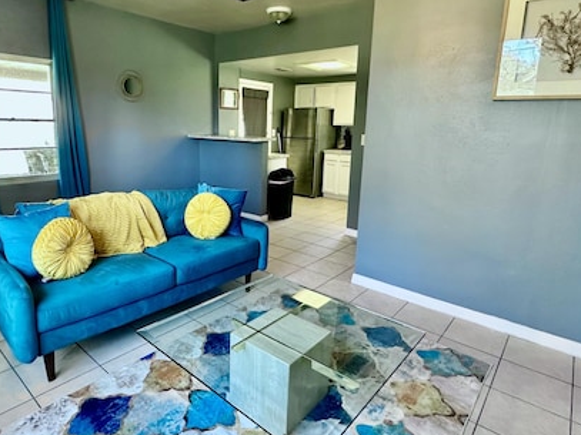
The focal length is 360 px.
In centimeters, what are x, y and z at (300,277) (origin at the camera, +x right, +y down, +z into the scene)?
(6, 52, 327)

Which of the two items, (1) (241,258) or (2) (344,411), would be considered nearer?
(2) (344,411)

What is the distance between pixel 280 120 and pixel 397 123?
14.5 feet

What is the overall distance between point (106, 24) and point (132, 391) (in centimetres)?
403

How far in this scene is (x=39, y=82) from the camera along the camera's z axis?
3584mm

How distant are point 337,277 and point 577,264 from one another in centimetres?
164

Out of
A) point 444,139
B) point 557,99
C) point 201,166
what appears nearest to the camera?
point 557,99

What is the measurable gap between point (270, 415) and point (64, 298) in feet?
3.92

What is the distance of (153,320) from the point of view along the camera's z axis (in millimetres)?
2450

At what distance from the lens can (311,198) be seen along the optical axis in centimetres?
680

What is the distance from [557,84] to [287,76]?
5.29 m

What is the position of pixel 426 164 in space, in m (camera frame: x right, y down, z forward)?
(0.97, -0.40, 2.71)

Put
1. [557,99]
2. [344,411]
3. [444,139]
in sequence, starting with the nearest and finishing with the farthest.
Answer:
[344,411]
[557,99]
[444,139]

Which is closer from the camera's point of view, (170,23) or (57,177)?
(57,177)

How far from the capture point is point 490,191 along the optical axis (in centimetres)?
252

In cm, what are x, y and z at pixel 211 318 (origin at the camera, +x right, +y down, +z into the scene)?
(-46, 57, 204)

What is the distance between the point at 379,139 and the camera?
2.86 m

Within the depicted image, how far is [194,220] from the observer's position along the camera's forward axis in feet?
9.07

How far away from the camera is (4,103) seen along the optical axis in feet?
11.1

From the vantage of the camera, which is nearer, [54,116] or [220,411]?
[220,411]

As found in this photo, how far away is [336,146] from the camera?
698cm

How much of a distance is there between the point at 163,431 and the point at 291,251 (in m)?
2.50

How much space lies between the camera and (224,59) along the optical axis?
17.0 ft
